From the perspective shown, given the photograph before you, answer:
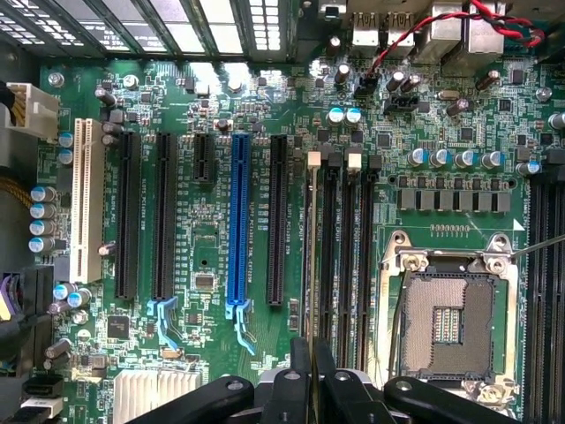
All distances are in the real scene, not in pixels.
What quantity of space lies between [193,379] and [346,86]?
183 millimetres

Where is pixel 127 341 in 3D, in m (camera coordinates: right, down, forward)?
(-0.087, 0.071, 0.194)

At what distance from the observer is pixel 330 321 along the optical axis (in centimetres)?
19.1

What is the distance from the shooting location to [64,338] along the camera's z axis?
0.194 m

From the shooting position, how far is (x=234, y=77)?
0.639 feet

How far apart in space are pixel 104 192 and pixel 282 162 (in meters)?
0.101

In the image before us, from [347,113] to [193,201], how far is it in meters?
0.097

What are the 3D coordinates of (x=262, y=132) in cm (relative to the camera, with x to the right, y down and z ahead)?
(-1.1, -4.7, 19.4)

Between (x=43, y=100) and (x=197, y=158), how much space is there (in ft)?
0.282

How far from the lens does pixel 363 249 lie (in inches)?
7.56

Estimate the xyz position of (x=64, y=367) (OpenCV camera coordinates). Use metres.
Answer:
(-0.123, 0.085, 0.194)

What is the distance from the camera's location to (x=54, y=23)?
161 mm

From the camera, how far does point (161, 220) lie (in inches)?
7.49

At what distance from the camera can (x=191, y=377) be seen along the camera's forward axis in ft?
0.624

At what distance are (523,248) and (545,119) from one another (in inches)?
2.88

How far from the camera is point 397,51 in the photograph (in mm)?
184

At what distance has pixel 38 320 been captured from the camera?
7.09 inches

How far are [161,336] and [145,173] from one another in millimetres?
89
